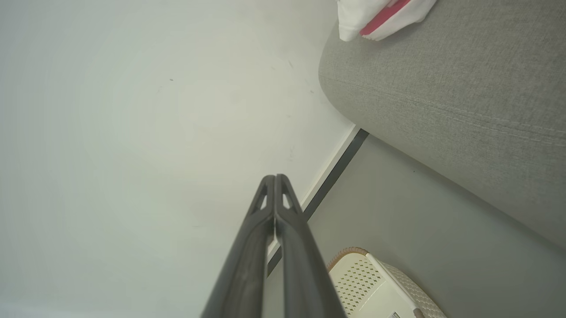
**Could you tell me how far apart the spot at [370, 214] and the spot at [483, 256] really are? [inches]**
Around 10.5 inches

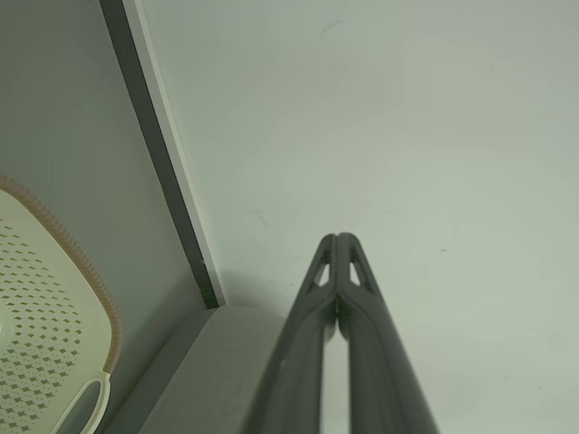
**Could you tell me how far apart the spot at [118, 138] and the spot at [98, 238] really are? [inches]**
Around 7.2 inches

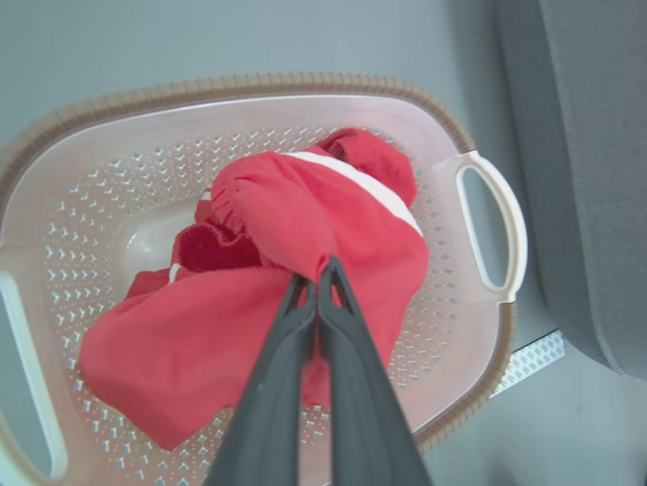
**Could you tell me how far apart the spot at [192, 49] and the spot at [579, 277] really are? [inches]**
Around 18.2 inches

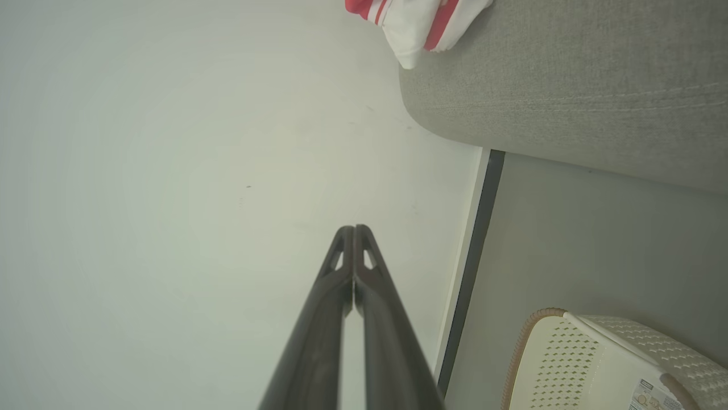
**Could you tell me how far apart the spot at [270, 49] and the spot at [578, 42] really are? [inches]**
Around 20.8 inches

